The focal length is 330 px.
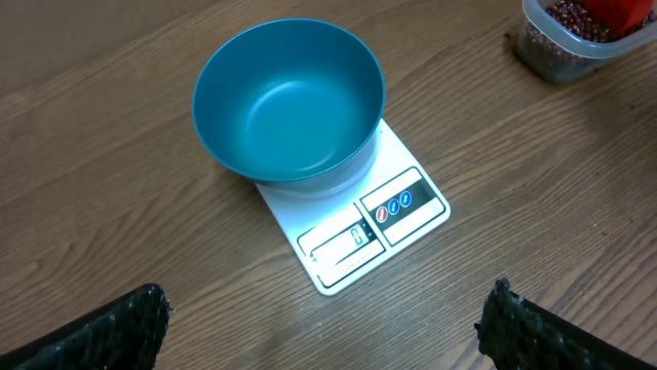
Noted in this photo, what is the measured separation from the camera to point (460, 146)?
0.370 m

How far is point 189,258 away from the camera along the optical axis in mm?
343

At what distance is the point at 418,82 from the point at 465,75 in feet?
0.193

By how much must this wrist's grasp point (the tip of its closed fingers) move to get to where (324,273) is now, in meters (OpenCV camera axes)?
(-0.004, 0.049, 0.217)

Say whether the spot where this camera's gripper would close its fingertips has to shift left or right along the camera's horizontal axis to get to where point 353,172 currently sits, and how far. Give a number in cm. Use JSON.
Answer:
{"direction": "right", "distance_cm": 2.3}

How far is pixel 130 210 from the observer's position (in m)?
0.368

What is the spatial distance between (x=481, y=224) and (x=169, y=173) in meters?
0.345

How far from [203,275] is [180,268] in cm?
2.7

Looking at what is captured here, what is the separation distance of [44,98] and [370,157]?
44.1 centimetres

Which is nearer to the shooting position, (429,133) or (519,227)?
(519,227)

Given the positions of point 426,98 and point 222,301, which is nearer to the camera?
point 222,301

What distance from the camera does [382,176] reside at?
339 millimetres

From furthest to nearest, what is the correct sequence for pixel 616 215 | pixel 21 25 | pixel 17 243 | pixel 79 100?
1. pixel 21 25
2. pixel 79 100
3. pixel 17 243
4. pixel 616 215

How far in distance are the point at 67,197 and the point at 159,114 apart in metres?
0.141

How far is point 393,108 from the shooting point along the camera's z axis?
0.394 m

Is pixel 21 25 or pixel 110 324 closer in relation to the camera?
pixel 110 324

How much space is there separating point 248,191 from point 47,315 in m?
0.232

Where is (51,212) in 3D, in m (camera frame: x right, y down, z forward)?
(-0.315, 0.030, 0.373)

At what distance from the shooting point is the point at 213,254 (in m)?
0.343

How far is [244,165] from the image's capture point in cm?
31.8

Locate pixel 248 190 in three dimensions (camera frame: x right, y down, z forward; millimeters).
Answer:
(-89, 5, 367)

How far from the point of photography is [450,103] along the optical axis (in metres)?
0.392

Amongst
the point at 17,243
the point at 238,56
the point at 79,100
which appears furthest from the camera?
the point at 79,100

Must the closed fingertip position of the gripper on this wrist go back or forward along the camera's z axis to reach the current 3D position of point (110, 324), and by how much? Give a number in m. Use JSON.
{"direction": "back", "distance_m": 0.023}

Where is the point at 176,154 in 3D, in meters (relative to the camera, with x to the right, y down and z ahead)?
(-0.181, -0.037, 0.391)

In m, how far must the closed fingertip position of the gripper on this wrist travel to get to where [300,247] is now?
0.228

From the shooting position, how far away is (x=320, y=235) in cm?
32.3
